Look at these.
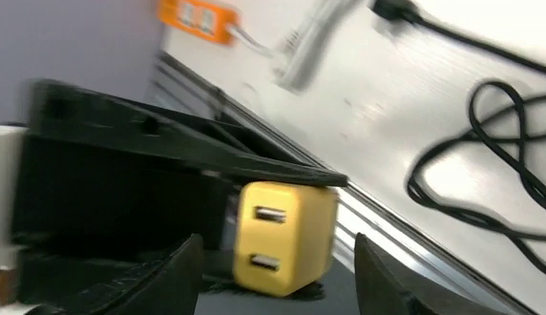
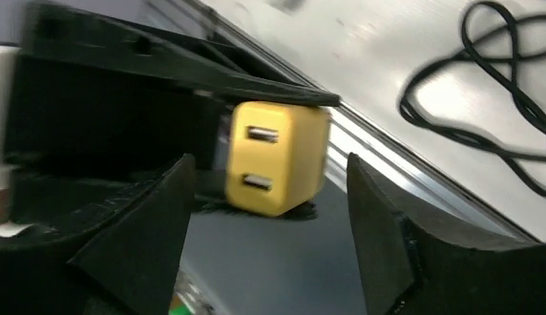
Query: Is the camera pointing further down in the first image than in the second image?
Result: No.
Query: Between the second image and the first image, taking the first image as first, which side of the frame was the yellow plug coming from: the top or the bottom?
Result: The bottom.
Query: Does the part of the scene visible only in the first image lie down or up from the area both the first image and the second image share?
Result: Up.
